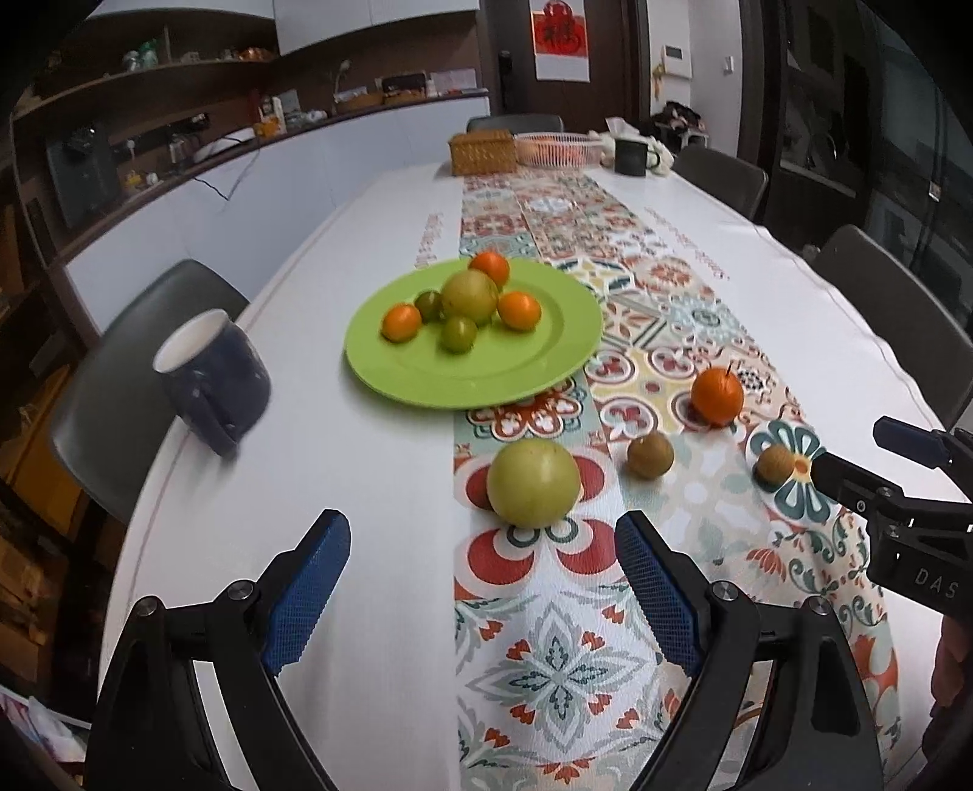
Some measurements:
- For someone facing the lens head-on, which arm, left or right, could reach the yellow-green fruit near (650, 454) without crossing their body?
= left
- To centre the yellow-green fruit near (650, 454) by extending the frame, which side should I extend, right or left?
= right
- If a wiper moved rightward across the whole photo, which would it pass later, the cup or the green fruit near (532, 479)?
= the green fruit
